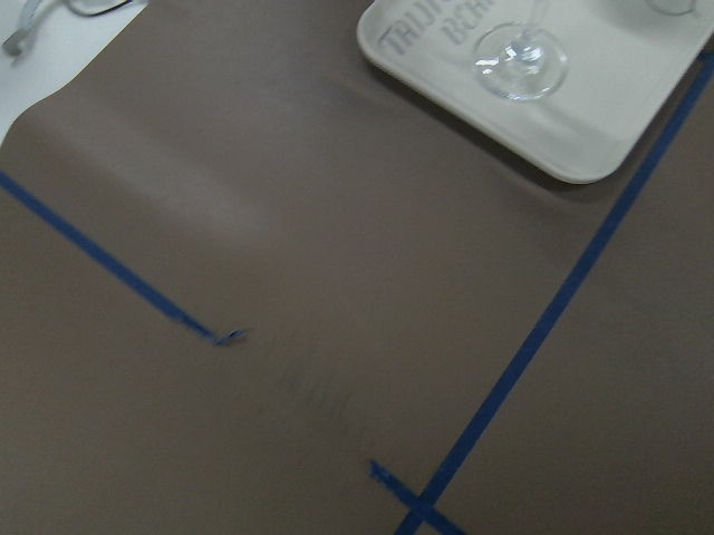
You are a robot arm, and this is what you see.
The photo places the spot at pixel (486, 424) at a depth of 330 millimetres.
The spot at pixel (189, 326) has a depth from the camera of 356 millimetres.
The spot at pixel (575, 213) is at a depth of 367 millimetres.
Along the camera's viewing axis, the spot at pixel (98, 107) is 407 millimetres out.
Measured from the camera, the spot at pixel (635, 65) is 396 millimetres away.
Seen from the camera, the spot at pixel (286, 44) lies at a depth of 416 millimetres.
